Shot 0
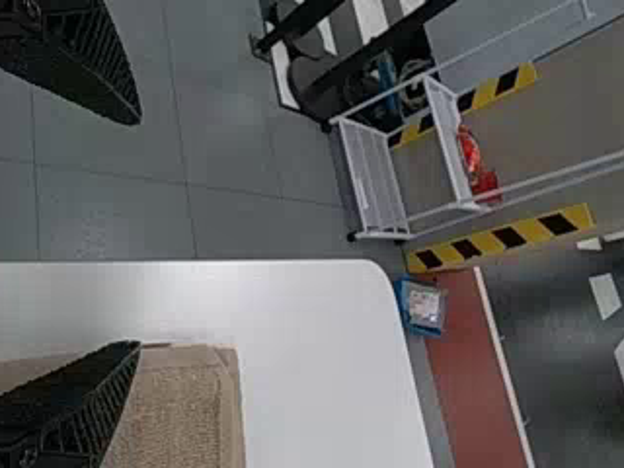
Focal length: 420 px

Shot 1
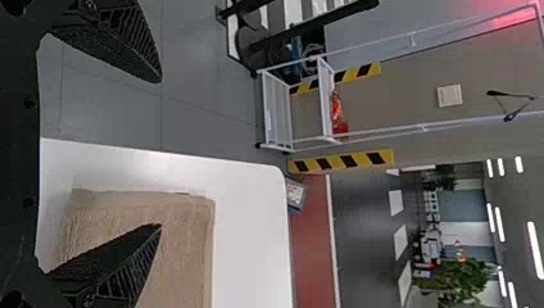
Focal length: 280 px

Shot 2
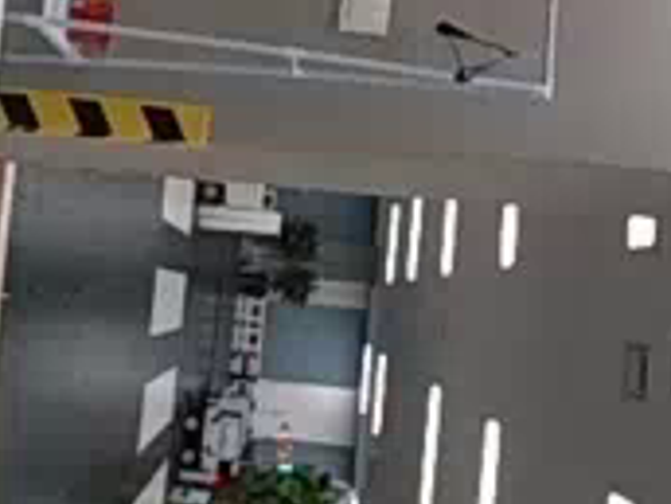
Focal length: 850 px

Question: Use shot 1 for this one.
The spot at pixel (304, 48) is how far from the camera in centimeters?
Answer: 236

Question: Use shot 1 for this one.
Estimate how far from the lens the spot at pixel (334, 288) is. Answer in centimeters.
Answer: 276

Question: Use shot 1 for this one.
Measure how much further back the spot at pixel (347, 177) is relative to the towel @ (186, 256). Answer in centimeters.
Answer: 332

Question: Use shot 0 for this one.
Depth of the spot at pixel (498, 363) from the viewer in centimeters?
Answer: 257

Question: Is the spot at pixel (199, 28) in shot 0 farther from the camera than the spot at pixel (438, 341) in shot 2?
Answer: nope

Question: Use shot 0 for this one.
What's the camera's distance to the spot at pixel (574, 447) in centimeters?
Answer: 311

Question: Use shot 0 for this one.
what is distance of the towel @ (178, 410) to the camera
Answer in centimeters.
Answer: 22

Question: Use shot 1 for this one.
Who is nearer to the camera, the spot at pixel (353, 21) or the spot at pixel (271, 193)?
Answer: spot at pixel (271, 193)

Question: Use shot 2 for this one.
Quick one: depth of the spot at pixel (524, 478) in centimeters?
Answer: 566

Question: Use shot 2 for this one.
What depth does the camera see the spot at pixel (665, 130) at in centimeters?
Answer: 215

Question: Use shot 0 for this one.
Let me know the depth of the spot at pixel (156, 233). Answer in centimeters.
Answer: 114

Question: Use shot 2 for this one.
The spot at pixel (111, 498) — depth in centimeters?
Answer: 544

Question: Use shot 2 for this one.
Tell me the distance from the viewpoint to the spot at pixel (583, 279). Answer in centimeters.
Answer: 498

